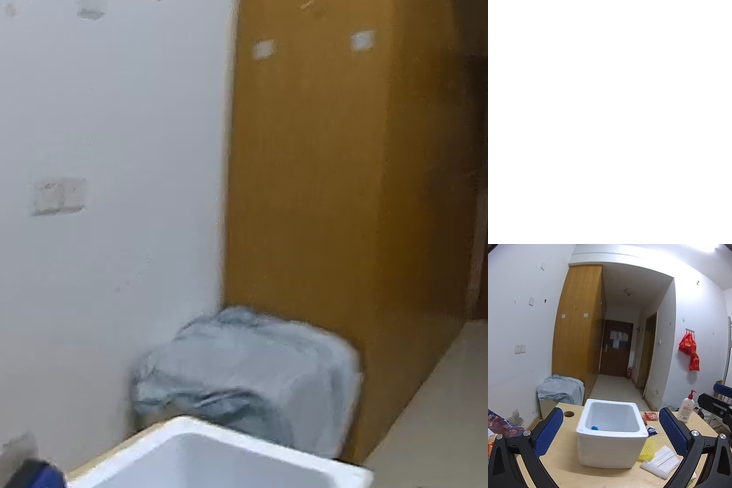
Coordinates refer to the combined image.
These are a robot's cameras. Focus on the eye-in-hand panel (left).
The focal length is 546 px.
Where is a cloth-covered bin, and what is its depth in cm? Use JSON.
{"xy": [244, 378], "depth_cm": 154.3}
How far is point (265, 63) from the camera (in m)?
1.765
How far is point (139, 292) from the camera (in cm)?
163.3
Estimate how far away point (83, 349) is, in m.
1.458
